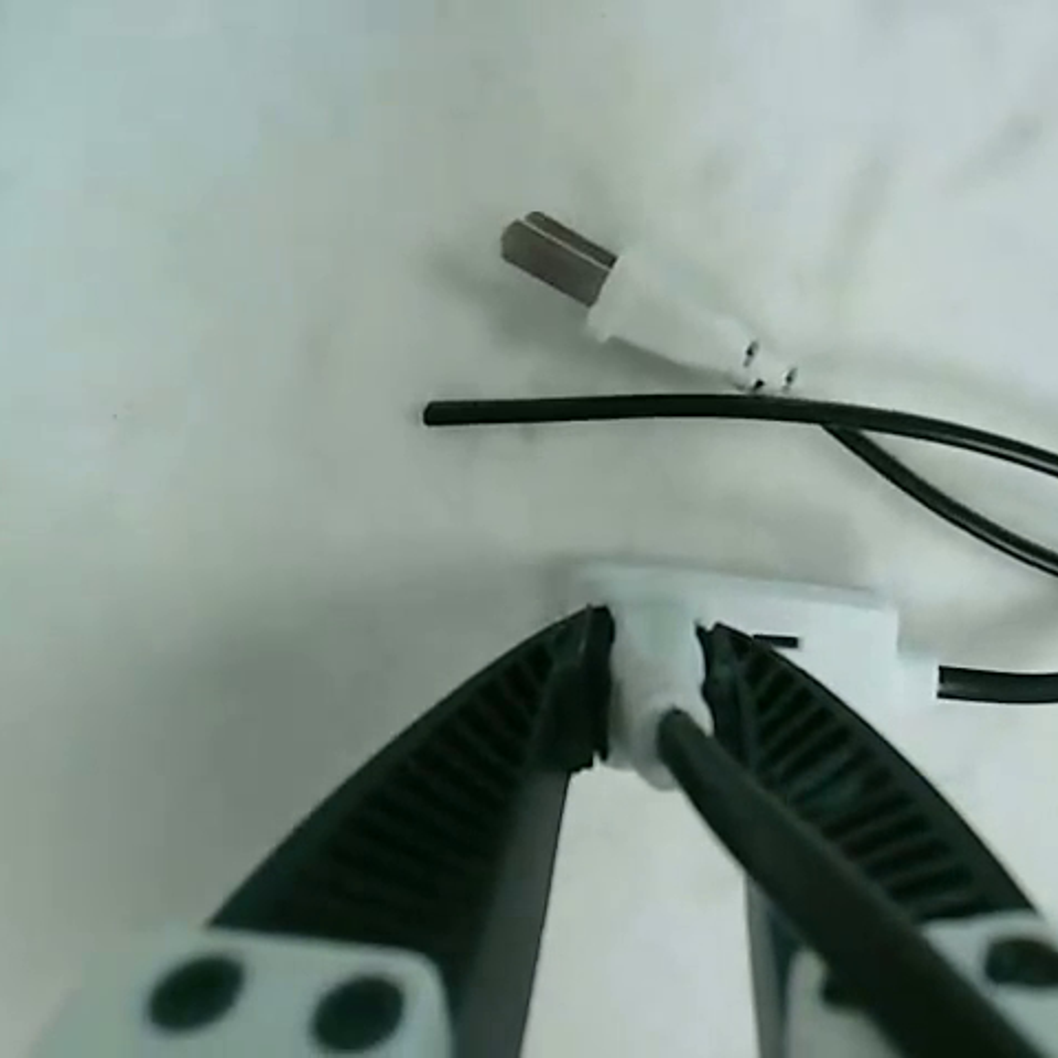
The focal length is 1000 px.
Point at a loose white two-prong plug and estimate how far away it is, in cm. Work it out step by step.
Location: (649, 305)
Edges: (502, 254), (761, 341)
Size in the image = √((761 - 502)² + (341 - 254)²) = 273 px
True size ≈ 4.6 cm
Distance from the camera = focal length × true size / size in the image = 1000 × 4.6 / 273 = 16.8 cm
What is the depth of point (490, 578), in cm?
17.1
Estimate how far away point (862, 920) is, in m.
0.077
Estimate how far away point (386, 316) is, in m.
0.171
